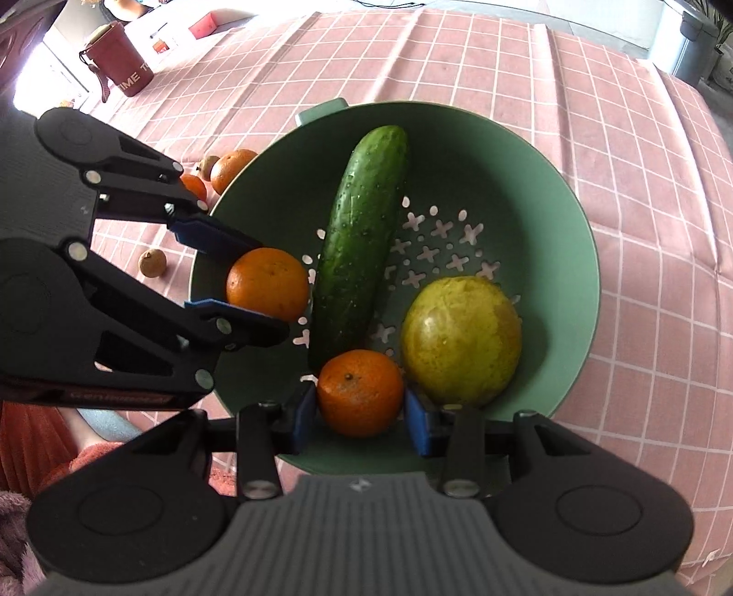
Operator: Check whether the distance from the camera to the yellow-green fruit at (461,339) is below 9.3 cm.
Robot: no
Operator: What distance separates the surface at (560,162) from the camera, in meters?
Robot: 0.23
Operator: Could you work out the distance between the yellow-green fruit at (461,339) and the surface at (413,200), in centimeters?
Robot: 12
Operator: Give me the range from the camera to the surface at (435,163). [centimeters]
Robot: 20
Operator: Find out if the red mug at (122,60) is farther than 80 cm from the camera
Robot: no
